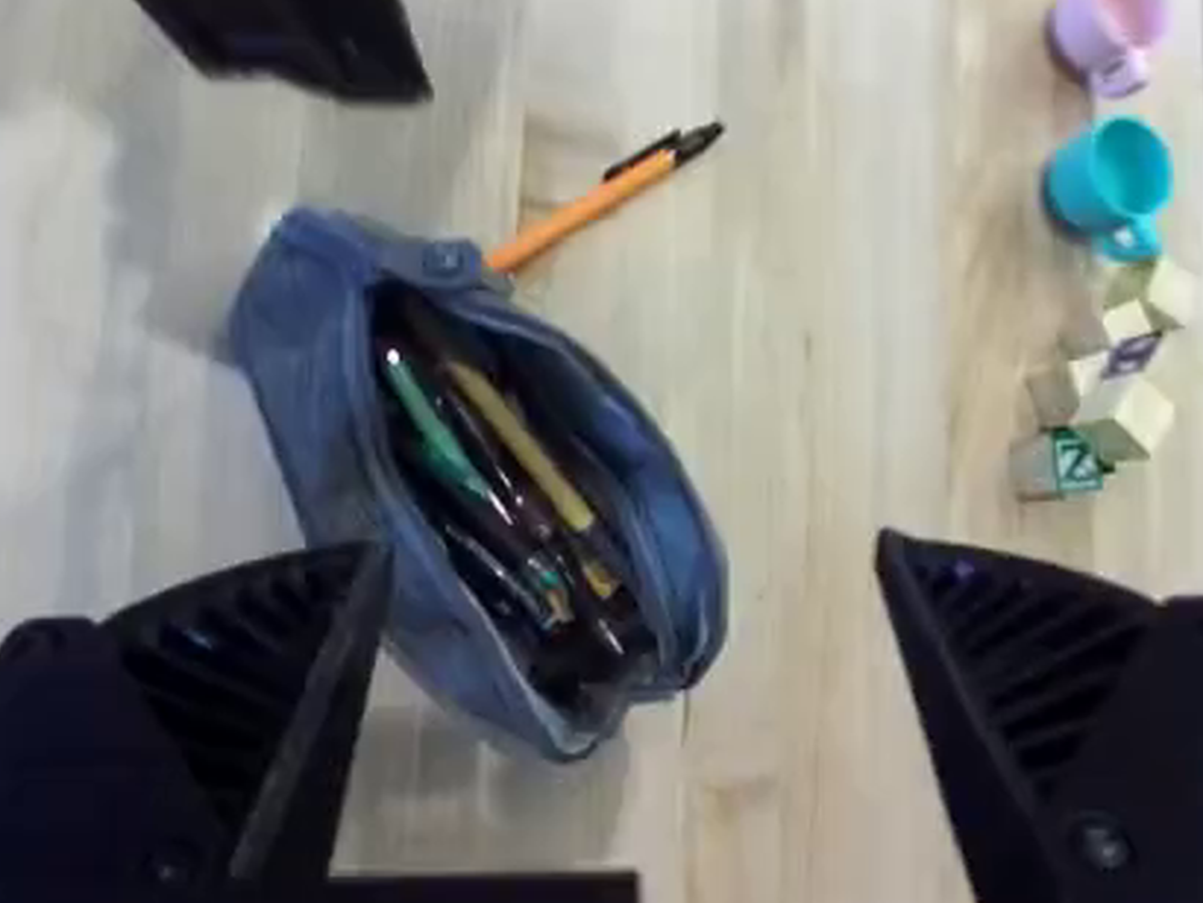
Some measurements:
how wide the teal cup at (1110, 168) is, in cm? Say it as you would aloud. six centimetres
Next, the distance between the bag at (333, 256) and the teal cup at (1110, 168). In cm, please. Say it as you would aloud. forty-two centimetres
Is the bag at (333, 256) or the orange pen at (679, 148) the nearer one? the bag
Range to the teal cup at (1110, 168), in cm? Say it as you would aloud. fifty-seven centimetres
